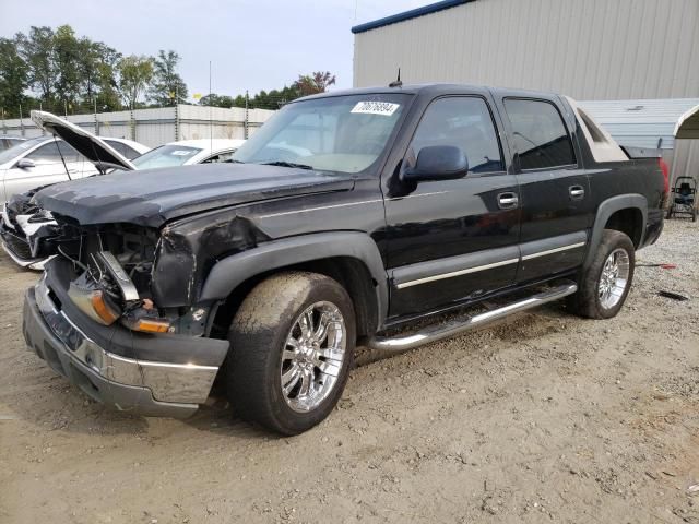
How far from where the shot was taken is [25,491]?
2.38 m

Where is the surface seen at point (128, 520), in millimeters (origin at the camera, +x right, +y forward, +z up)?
(-900, 2236, -1052)

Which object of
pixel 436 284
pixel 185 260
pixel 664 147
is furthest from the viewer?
pixel 664 147

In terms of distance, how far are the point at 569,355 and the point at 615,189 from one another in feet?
4.95

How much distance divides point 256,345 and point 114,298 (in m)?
0.64

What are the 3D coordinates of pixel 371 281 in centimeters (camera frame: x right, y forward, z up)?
(12, 298, -10)

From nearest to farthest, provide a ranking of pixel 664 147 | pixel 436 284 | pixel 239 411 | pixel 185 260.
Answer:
pixel 185 260, pixel 239 411, pixel 436 284, pixel 664 147

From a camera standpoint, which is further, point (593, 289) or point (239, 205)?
point (593, 289)

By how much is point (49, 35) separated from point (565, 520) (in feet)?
254

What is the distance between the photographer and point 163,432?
114 inches

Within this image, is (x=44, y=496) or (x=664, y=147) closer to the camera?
(x=44, y=496)

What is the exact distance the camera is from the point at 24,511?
226cm

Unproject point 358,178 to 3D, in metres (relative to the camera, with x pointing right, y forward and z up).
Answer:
(0.05, 2.96, 0.45)

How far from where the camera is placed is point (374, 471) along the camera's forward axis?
2.61 metres

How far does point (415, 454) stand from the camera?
275 centimetres

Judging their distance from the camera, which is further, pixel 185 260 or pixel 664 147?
pixel 664 147

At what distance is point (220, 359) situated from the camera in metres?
2.45

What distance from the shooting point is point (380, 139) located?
10.6ft

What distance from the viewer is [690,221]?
1194 centimetres

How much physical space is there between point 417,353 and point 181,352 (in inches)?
82.1

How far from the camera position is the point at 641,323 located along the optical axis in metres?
4.89

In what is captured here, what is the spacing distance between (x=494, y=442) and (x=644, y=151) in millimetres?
3688

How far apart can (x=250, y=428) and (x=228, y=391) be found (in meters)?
0.38
